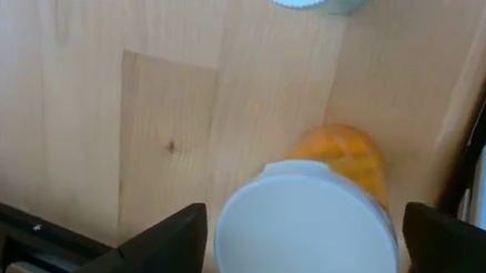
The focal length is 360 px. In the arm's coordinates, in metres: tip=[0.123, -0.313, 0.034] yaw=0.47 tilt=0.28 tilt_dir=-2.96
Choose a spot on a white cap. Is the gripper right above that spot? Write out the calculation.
White cap: at (306, 243)
Going straight down, the gripper lands at: (302, 221)
Error right in the image: about 0.006 m
Error up in the image: about 0.007 m (measured parallel to the ground, though from here the point appears below the landing spot)
Image right, in the arm's axes = (cos(yaw), sin(yaw)) = (cos(0.47), sin(0.47)) = (0.892, 0.453)
Image up, in the arm's axes = (-sin(yaw), cos(yaw)) = (-0.453, 0.892)
Move = error right * image right + error up * image up = 0.006 * (0.892, 0.453) + 0.007 * (-0.453, 0.892) = (0.002, 0.009) m
New position = tip + move = (0.123, -0.313) + (0.002, 0.009) = (0.125, -0.304) m
Length of the move = sqrt(0.002^2 + 0.009^2) = 0.009 m
Lined up (within 0.02 m)? 0.009 < 0.02, so yes
